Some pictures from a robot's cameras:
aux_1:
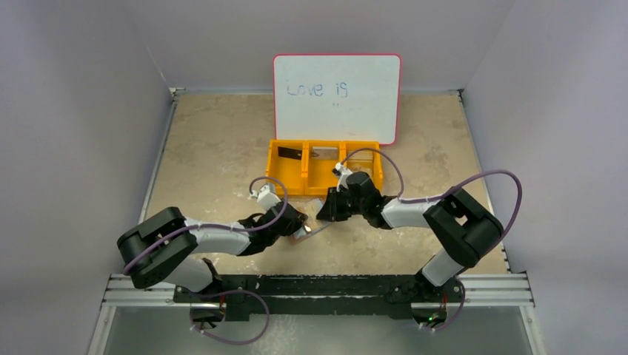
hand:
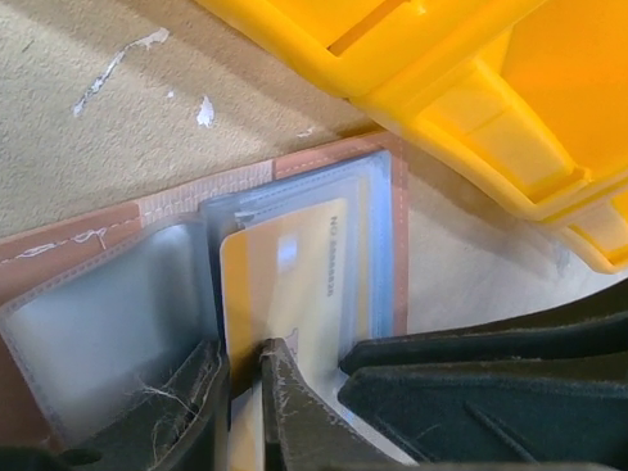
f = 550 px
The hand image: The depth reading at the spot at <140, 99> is 12.6 cm.
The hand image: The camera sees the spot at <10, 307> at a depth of 11.2 cm.
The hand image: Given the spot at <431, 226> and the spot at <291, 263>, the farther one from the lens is the spot at <431, 226>.
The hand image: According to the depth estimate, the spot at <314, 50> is 11.8 cm from the camera.
